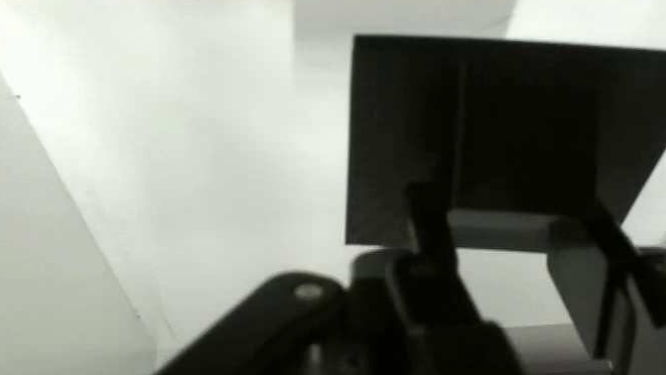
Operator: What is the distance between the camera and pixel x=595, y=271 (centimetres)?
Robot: The camera is 14.1 centimetres from pixel x=595, y=271.
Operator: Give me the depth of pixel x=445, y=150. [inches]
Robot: Pixel x=445, y=150 sits about 6.6 inches away.
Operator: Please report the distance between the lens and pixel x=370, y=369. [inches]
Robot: I'd estimate 4.9 inches.
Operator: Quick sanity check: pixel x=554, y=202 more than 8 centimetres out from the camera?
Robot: yep
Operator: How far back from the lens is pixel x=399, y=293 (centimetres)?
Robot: Approximately 12.1 centimetres.
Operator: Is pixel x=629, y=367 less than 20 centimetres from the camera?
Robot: yep
